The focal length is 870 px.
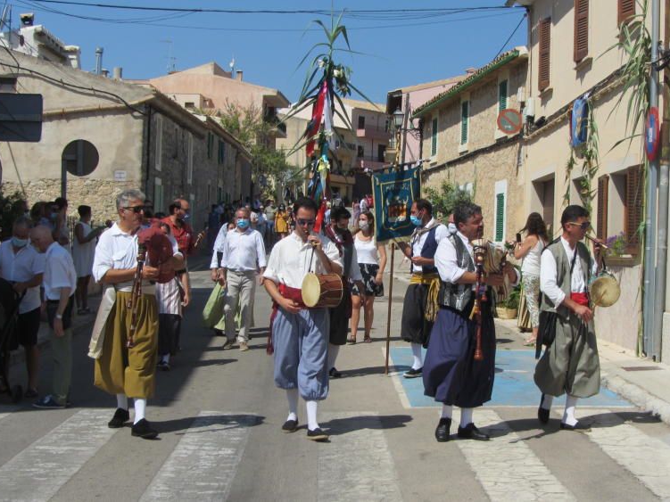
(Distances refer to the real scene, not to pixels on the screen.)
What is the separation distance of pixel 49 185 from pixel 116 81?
3.92 metres

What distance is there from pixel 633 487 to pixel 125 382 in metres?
3.95

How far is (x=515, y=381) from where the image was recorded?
395 inches

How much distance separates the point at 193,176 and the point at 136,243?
29.8 meters

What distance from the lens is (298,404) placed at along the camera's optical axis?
28.4ft

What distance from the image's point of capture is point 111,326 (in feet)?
23.4

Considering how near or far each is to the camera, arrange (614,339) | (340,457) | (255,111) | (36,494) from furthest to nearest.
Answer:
1. (255,111)
2. (614,339)
3. (340,457)
4. (36,494)

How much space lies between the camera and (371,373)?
1053cm

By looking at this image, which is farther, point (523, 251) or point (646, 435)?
point (523, 251)

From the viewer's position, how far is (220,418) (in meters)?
7.97

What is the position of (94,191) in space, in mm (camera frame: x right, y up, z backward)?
(-7719, 1919, -28394)

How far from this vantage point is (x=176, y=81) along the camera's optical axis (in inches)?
2431

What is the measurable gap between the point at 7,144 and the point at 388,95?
22.3 m

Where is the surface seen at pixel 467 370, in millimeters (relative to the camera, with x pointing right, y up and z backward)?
(1081, -972, -7046)

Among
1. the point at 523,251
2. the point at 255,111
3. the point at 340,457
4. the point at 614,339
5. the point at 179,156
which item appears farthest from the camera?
the point at 255,111

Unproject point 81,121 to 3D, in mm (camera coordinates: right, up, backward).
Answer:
(-8025, 4104, -28080)

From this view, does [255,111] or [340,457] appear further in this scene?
[255,111]

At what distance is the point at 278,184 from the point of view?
62.5 metres

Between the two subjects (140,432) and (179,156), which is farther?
(179,156)

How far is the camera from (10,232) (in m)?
13.6

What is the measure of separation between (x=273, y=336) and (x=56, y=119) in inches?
890

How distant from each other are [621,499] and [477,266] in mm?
2299

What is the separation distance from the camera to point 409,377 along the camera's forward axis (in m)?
10.2
